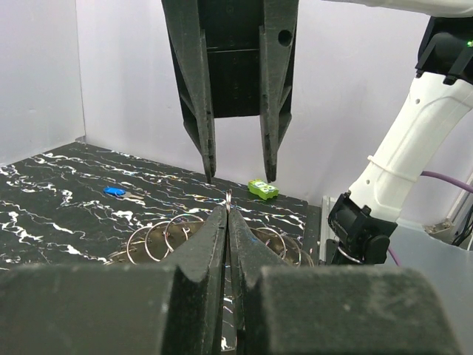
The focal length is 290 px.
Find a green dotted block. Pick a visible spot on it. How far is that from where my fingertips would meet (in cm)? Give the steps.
Where the fingertips would meet: pixel (227, 215), depth ≈ 14.9 cm
Green dotted block: pixel (259, 188), depth ≈ 71.7 cm
Forward = object depth - fingertip depth = 71.7 - 14.9 = 56.8 cm
Right of the fingertips ≈ 7.1 cm
Down from the fingertips ≈ 0.2 cm
Total distance = √(forward² + right² + down²) = √(56.8² + 7.1² + 0.2²) = 57.2 cm
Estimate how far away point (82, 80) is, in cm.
83.6
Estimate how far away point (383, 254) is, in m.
0.422
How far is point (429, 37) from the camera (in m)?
0.346
